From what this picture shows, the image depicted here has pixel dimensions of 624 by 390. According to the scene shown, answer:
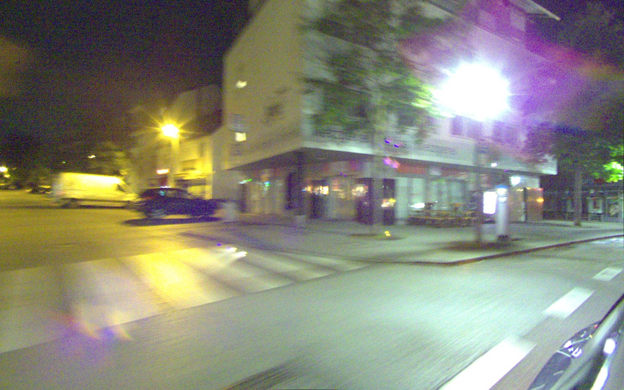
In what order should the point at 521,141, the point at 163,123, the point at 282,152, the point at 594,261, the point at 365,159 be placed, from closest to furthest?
the point at 594,261, the point at 282,152, the point at 365,159, the point at 521,141, the point at 163,123

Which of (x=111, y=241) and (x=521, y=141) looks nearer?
(x=111, y=241)

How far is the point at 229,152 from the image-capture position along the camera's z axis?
21.2m

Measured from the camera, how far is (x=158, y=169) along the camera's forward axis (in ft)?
113

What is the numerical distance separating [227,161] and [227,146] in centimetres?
96

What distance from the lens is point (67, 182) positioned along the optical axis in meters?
23.7

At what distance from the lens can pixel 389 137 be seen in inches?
578

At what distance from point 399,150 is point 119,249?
11818 millimetres

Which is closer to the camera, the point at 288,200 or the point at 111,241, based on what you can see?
the point at 111,241

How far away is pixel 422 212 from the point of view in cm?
1621

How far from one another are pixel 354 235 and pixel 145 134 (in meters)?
34.7

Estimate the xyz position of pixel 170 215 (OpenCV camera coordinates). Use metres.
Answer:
(-8.59, 1.48, 20.19)

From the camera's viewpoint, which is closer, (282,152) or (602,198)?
(282,152)

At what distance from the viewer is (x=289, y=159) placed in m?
16.8

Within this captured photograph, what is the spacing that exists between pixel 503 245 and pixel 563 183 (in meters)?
29.0

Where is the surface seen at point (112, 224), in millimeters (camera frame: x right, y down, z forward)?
(-8415, 1358, 13927)

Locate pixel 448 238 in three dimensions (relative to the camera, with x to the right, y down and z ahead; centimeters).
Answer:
(454, 147, 1043)

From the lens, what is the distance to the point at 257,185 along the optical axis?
21726 millimetres

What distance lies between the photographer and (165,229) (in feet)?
40.2

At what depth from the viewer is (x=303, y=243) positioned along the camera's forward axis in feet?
28.8

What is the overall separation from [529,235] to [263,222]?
1060 cm

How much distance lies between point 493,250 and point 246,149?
13.6 m

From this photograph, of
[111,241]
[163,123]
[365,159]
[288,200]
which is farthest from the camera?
[163,123]
